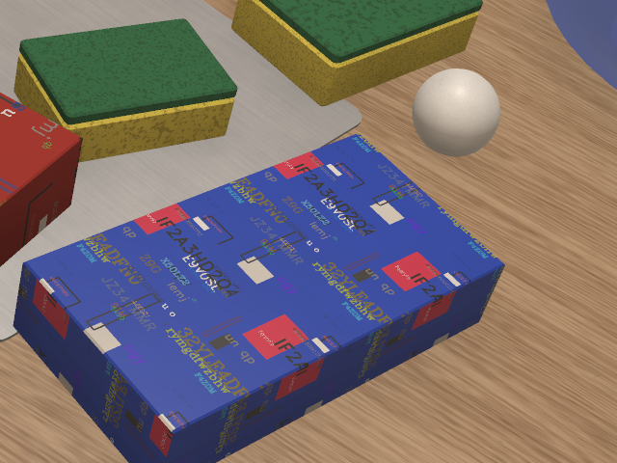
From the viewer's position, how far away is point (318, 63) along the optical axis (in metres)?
0.71

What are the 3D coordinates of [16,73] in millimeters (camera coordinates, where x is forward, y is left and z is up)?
(669, 133, 72)

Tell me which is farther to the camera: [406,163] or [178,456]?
[406,163]

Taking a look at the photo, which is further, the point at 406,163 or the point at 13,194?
the point at 406,163

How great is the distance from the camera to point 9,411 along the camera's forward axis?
54.7 cm

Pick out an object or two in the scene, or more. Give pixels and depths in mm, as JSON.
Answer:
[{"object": "sponge", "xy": [127, 87], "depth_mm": 652}, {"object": "box", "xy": [252, 302], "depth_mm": 564}]

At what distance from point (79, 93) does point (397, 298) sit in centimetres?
17.1

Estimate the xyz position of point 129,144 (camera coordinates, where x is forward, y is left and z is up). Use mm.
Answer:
(660, 80, 39)

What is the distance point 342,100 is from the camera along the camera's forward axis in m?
0.73

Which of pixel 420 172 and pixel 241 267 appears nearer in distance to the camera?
pixel 241 267

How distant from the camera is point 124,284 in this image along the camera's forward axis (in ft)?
1.82

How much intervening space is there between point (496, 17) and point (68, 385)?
383 mm

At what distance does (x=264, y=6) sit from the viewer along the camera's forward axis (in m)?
0.73

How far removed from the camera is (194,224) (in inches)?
23.15

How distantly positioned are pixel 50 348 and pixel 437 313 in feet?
0.52

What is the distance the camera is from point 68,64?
65.4cm

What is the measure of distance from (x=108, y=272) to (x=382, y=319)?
108 mm

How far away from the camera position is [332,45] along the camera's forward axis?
0.71 m
